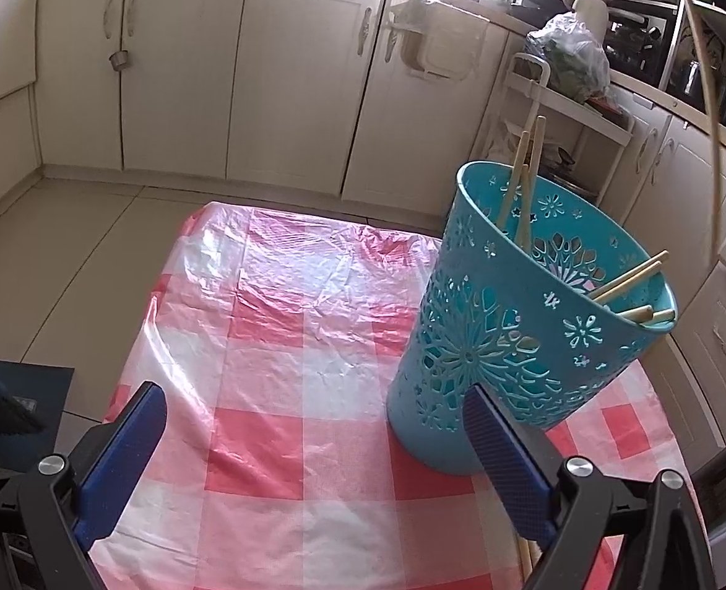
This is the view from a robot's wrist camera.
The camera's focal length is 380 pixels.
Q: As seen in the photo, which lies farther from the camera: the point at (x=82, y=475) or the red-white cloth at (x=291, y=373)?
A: My answer is the red-white cloth at (x=291, y=373).
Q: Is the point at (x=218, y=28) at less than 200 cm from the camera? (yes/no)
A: Yes
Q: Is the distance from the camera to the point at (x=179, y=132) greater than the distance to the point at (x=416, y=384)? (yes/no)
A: Yes
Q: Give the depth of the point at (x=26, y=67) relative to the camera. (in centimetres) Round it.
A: Looks like 67 cm.
